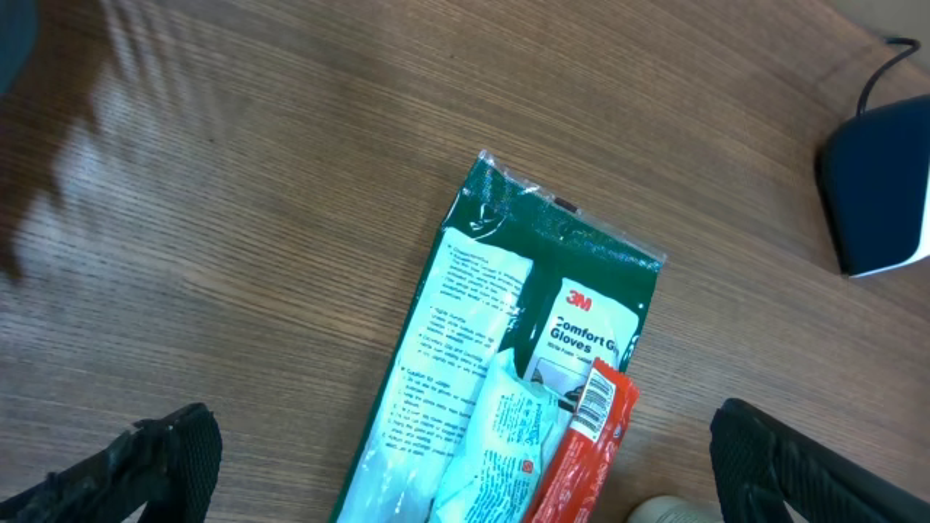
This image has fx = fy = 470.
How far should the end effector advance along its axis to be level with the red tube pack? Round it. around 8 centimetres
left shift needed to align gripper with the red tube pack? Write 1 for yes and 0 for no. 0
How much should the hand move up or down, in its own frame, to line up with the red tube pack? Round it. 11 centimetres down
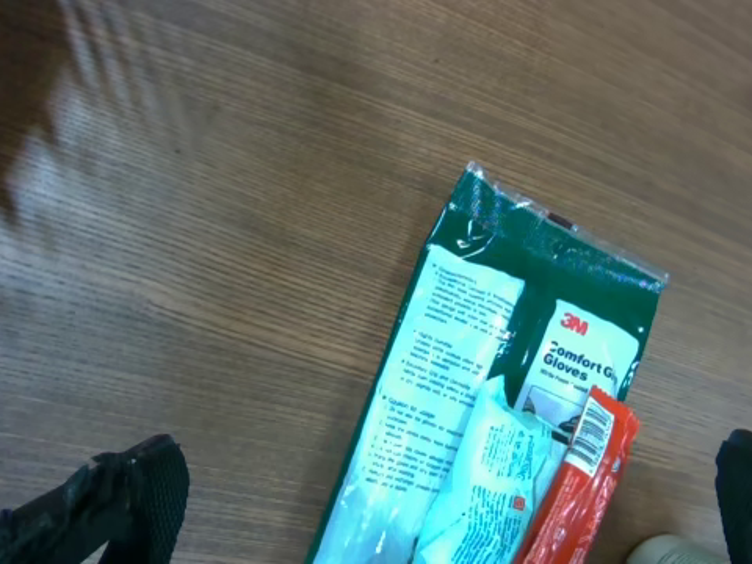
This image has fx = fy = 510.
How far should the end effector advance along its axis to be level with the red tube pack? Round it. around 8 centimetres
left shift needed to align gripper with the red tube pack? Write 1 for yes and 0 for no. 0
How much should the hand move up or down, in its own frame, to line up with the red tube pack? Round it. 11 centimetres down
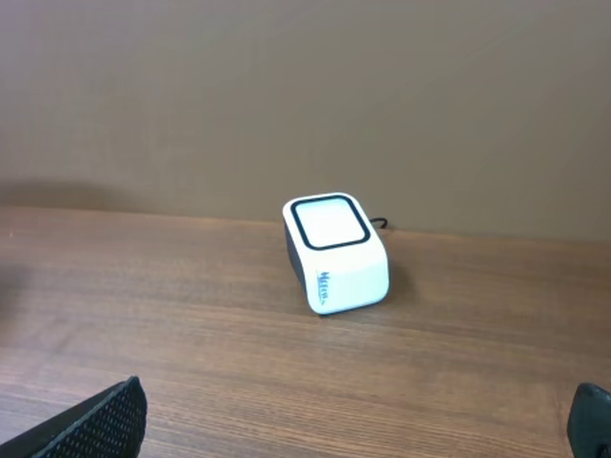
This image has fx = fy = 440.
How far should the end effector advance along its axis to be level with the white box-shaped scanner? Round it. around 33 centimetres
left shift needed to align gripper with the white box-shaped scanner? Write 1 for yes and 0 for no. 1
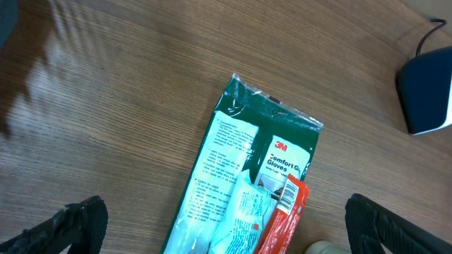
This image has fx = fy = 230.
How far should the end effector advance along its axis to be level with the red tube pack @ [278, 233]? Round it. around 8 centimetres
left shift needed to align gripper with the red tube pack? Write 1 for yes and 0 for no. 0
